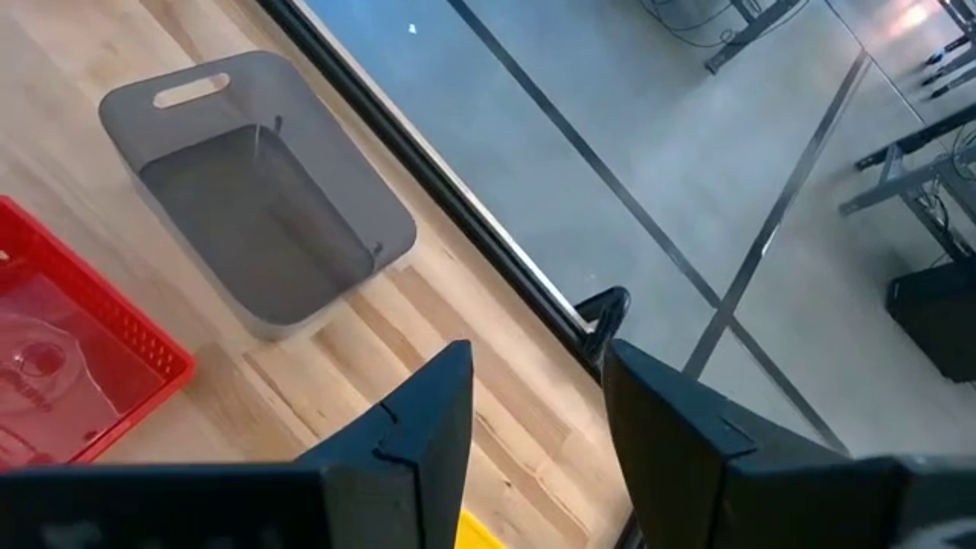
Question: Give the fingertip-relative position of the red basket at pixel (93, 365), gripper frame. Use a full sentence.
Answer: For the jaws to reach the red basket at pixel (93, 365), they need to travel 28.1 cm to the left, 11.5 cm down and 19.0 cm forward.

